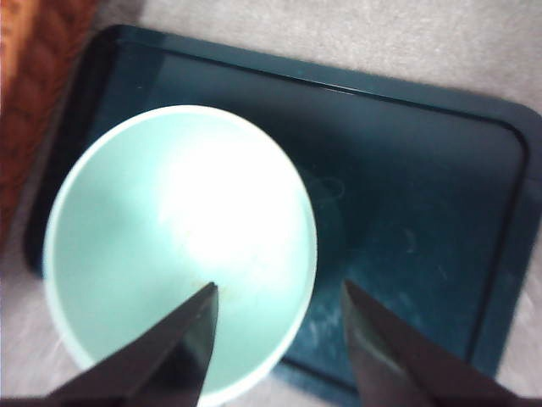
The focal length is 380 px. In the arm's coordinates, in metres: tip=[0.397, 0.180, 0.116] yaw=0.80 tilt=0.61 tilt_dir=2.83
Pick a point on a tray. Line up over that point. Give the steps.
Tray: at (422, 175)
Where the gripper would land: (298, 290)
Error right in the picture ≈ 0.050 m
Error up in the picture ≈ 0.054 m
Picture right, in the arm's axes = (cos(yaw), sin(yaw)) = (cos(0.80), sin(0.80)) = (0.697, 0.717)
Picture up, in the arm's axes = (-sin(yaw), cos(yaw)) = (-0.717, 0.697)
Move = error right × picture right + error up × picture up = 0.050 × (0.697, 0.717) + 0.054 × (-0.717, 0.697) = (-0.004, 0.073) m
Goal = tip + move = (0.397, 0.180) + (-0.004, 0.073) = (0.393, 0.253) m
Distance to move = √((-0.004)² + 0.073²) = 0.073 m
Lined up before moving (within 0.02 m)? 0.073 ≥ 0.02, so no
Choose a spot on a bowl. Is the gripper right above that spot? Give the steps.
Bowl: at (185, 198)
Where the gripper would land: (298, 290)
Error right in the picture ≈ -0.073 m
Error up in the picture ≈ 0.045 m
Picture right, in the arm's axes = (cos(yaw), sin(yaw)) = (cos(0.80), sin(0.80)) = (0.697, 0.717)
Picture up, in the arm's axes = (-sin(yaw), cos(yaw)) = (-0.717, 0.697)
Move = error right × picture right + error up × picture up = -0.073 × (0.697, 0.717) + 0.045 × (-0.717, 0.697) = (-0.083, -0.021) m
Goal = tip + move = (0.397, 0.180) + (-0.083, -0.021) = (0.314, 0.159) m
Distance to move = √((-0.083)² + (-0.021)²) = 0.086 m
Lined up (within 0.02 m)? 0.086 ≥ 0.02, so no
